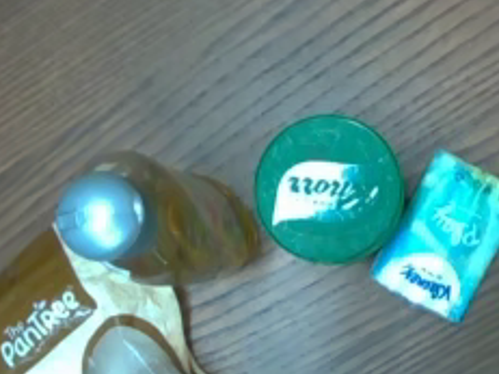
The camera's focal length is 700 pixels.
If a cursor that belongs on the teal wipes packet near <437, 254> sat on the green-lidded jar instead, which way would it be off, left or right?
Answer:
left
Loading items starting from the right side of the image, is the teal wipes packet near <437, 254> loaded after or before the green-lidded jar?
Answer:
before
